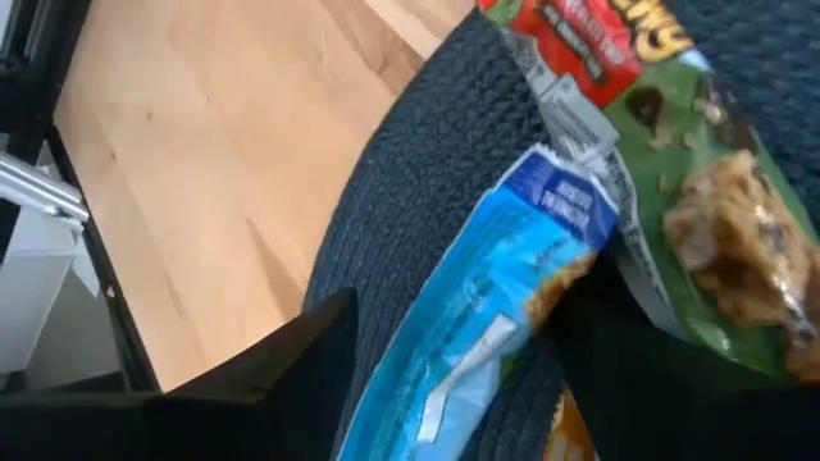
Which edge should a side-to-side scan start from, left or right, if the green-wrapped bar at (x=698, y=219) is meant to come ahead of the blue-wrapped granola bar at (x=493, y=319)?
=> Right.
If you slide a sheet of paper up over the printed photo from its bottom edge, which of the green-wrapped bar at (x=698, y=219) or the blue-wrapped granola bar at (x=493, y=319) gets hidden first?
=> The blue-wrapped granola bar.
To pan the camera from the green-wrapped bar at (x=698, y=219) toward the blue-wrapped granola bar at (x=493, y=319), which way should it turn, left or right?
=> Left.
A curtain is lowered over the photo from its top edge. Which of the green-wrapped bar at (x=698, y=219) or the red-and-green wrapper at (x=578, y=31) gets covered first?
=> The red-and-green wrapper.
